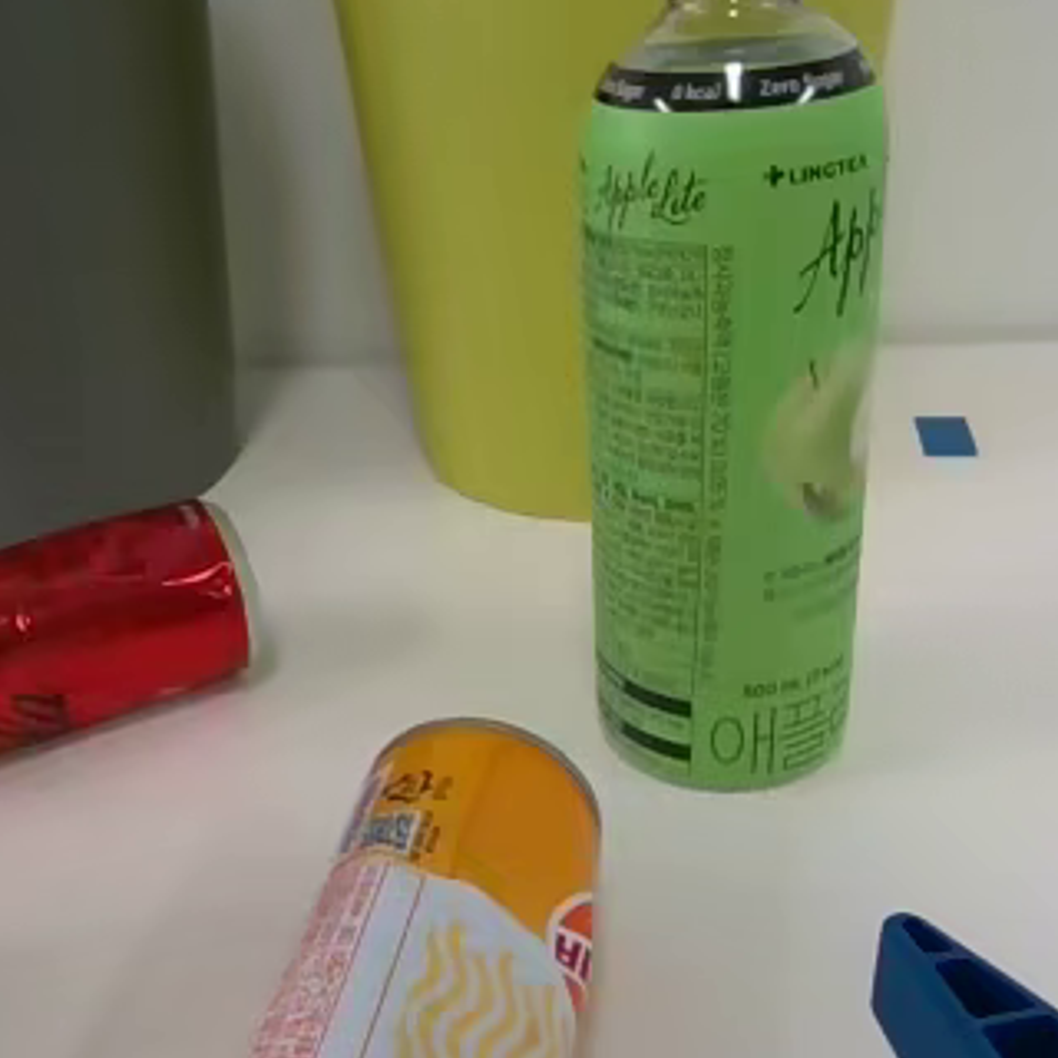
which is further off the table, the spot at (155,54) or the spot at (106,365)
the spot at (155,54)

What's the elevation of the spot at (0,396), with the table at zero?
0.06 metres

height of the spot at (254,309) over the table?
0.03 metres

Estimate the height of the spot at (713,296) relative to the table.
0.13 metres

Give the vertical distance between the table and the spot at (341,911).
0.05 metres

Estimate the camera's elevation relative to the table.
0.21 metres

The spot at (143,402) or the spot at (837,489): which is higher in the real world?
the spot at (837,489)

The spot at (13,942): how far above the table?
0.00 metres

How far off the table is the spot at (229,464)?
0.00 metres

